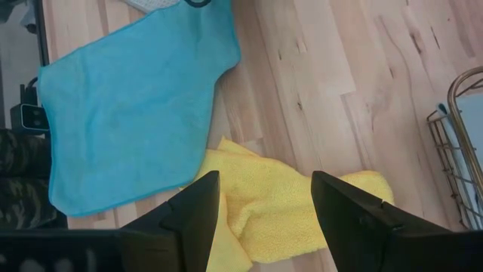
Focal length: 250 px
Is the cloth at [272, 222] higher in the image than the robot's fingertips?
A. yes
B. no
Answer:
B
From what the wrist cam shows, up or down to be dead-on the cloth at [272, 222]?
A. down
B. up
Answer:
A
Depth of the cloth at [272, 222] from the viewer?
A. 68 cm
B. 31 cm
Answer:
B
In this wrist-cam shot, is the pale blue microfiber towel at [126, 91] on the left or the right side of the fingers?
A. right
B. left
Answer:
B
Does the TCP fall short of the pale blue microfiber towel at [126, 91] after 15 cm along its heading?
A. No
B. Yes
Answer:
B
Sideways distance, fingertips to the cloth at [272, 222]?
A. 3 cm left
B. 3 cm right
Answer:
B
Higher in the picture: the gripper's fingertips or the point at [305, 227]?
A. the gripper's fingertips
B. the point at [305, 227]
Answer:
A
